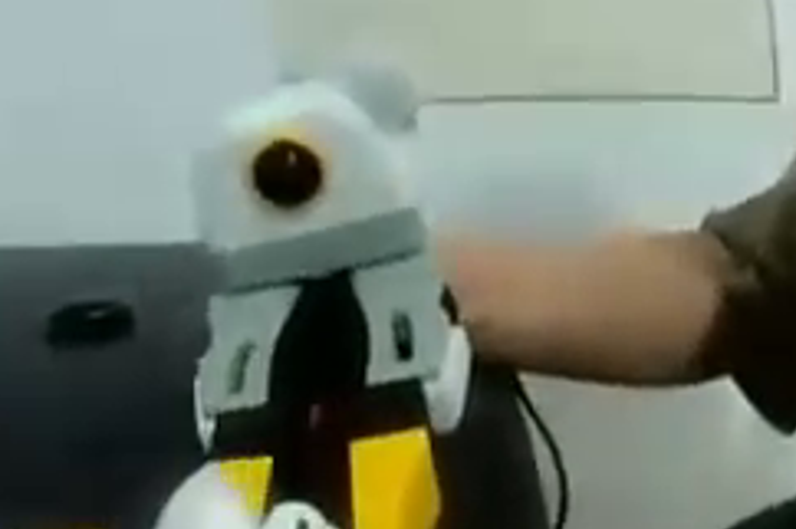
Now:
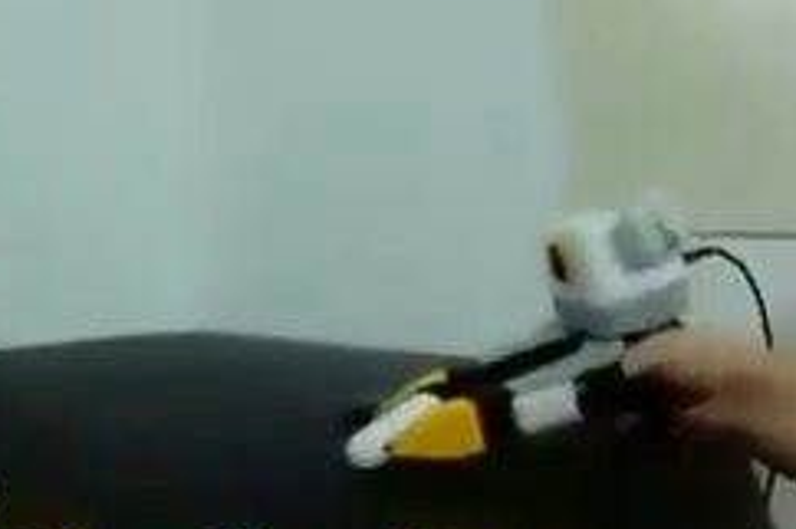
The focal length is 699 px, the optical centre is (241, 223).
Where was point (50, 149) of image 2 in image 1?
out of view
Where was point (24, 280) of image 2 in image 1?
out of view
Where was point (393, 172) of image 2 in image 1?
[107, 74]
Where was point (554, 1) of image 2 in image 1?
out of view
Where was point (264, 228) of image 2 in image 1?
out of view
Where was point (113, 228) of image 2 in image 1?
out of view
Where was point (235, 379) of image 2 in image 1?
out of view
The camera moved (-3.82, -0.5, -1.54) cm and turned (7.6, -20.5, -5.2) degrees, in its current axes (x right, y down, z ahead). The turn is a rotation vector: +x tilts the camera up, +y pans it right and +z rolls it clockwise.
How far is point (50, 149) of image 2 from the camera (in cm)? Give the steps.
Same point in image 1: out of view, so can't triangulate
Depth ~ 77.9 cm
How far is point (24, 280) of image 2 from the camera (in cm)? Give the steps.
Same point in image 1: out of view, so can't triangulate
Depth ~ 75.8 cm
